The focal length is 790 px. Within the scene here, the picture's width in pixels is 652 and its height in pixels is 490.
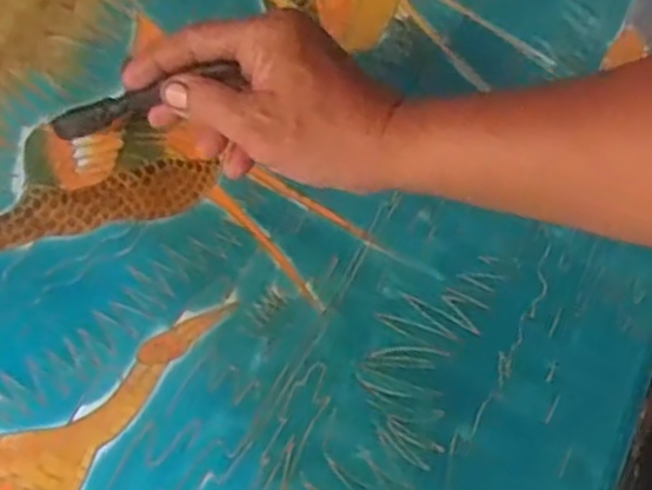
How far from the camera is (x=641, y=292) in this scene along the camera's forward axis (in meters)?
0.548

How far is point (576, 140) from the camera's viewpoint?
352mm

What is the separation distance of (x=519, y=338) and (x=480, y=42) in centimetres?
23.9

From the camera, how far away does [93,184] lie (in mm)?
498

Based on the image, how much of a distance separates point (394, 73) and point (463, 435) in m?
0.269

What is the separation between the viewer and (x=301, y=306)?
1.634 feet

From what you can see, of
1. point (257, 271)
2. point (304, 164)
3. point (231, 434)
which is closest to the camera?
point (304, 164)

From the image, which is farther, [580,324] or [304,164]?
[580,324]

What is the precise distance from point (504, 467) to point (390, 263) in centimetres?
15.1

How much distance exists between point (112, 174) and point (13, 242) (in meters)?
0.074

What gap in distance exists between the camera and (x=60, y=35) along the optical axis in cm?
52.3

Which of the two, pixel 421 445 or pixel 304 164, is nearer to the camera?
pixel 304 164

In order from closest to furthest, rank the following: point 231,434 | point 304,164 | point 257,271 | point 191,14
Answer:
1. point 304,164
2. point 231,434
3. point 257,271
4. point 191,14

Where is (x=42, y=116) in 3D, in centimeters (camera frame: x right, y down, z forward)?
(-17.3, -7.8, 50.1)

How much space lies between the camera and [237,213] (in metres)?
0.516

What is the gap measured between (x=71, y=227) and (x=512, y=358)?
0.291 meters

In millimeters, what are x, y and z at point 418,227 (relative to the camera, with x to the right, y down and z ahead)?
(64, -12, 541)

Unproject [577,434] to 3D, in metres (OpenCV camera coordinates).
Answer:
(0.165, 0.124, 0.501)

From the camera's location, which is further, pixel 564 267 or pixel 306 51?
pixel 564 267

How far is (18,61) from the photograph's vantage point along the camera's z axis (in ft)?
1.671

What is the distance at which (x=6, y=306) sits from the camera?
0.451m

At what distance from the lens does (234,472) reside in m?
0.446

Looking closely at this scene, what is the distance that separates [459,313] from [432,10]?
0.803ft
